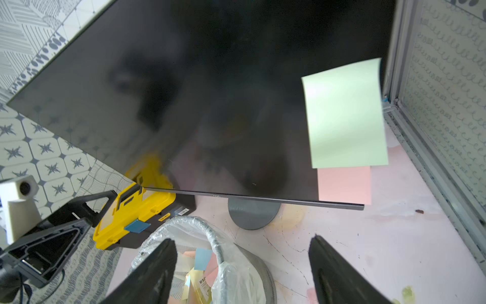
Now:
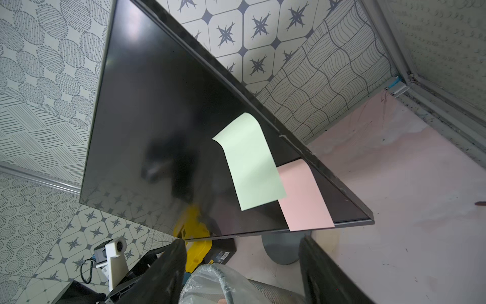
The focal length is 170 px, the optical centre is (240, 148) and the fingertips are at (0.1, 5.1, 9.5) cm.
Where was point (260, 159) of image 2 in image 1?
[367, 119]
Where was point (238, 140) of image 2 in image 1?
[338, 86]
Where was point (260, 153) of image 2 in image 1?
[368, 112]
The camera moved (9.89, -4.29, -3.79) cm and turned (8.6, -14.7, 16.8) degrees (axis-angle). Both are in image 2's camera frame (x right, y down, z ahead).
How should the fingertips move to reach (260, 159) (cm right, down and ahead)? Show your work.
Match in image 1: (367, 119)
Lens distortion: small
Without the rotation = (367, 119) rotated by (-8.6, 14.7, -16.8) degrees = (431, 90)
Parallax in x = 431 − 260 = 171 px
Pixels from centre = 431 − 240 = 191 px
Depth = (focal length × move right − pixels from centre × move ahead) ÷ parallax = (170 × 9.89 − 191 × (-3.79)) ÷ 171 = (1681.3 − (-723.89)) ÷ 171 = 2405.19 ÷ 171 = 14.1 cm
Right of the camera = (x − centre x) × depth ÷ focal length = (260 − 240) × 14.1 ÷ 170 = 1.7 cm
Down from the camera = (y − centre y) × depth ÷ focal length = (159 − 148) × 14.1 ÷ 170 = 0.9 cm
From the fingertips = (right, down, depth) − fingertips = (1.7, 0.9, 14.1) − (0.1, 5.1, 9.5) = (1.6, -4.2, 4.6) cm
Is that point where the fingertips would close? no
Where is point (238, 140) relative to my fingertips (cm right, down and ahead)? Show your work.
Match in image 1: (338, 86)
Lens distortion: small
Without the rotation = (338, 86) rotated by (-8.6, 14.7, -16.8) degrees = (375, 70)
Parallax in x = 375 − 238 = 137 px
Pixels from centre = 375 − 240 = 135 px
Depth = (focal length × move right − pixels from centre × move ahead) ÷ parallax = (170 × 9.89 − 135 × (-3.79)) ÷ 137 = (1681.3 − (-511.65)) ÷ 137 = 2192.95 ÷ 137 = 16.0 cm
Right of the camera = (x − centre x) × depth ÷ focal length = (238 − 240) × 16.0 ÷ 170 = -0.2 cm
Down from the camera = (y − centre y) × depth ÷ focal length = (140 − 148) × 16.0 ÷ 170 = -0.8 cm
From the fingertips = (right, down, depth) − fingertips = (-0.2, -0.8, 16.0) − (0.1, 5.1, 9.5) = (-0.3, -5.9, 6.5) cm
Is that point where the fingertips would close? no
